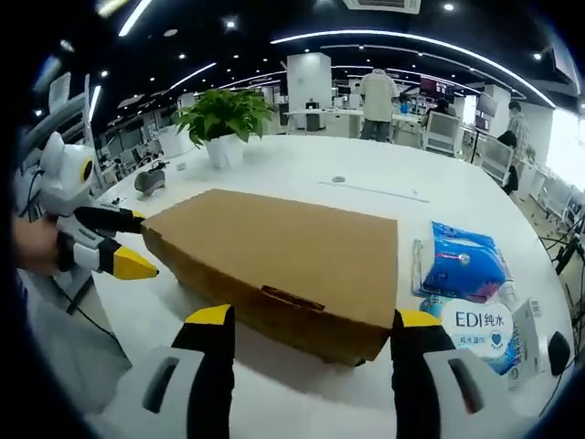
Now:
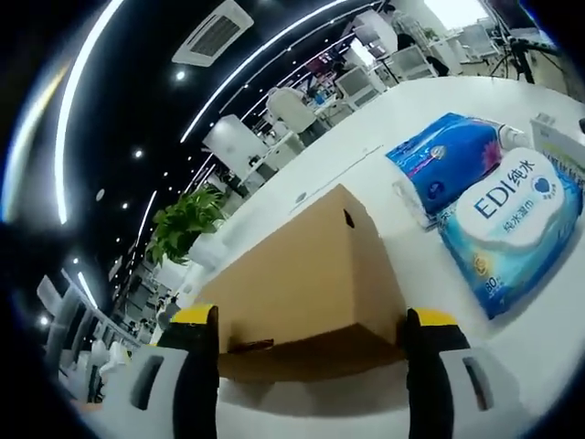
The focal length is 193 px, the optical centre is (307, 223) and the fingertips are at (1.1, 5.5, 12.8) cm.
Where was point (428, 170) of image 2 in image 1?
[450, 263]
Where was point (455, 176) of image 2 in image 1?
[457, 281]
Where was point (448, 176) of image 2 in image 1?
[455, 276]
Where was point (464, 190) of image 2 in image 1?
[457, 297]
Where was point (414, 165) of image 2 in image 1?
[444, 251]
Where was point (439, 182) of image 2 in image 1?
[447, 275]
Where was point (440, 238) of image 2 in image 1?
[419, 308]
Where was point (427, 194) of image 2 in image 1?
[434, 275]
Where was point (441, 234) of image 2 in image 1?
[422, 307]
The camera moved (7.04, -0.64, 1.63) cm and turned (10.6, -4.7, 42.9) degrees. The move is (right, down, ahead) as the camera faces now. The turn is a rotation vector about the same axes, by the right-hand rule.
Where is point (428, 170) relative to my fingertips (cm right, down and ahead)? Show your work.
In image 1: (450, 263)
Lens distortion: too large to triangulate
Depth: about 16.1 cm
Right of the camera: about 12.1 cm
Down from the camera: about -5.3 cm
From the fingertips = (right, down, depth) - fingertips = (12.1, -5.3, 16.1) - (1.1, 5.5, 12.8) = (11.0, -10.8, 3.3) cm
Is that point where the fingertips would close? no
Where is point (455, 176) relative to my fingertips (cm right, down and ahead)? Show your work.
In image 1: (457, 281)
Lens distortion: too large to triangulate
Depth: about 15.2 cm
Right of the camera: about 15.3 cm
Down from the camera: about -4.8 cm
From the fingertips = (right, down, depth) - fingertips = (15.3, -4.8, 15.2) - (1.1, 5.5, 12.8) = (14.2, -10.3, 2.4) cm
Is that point where the fingertips would close? no
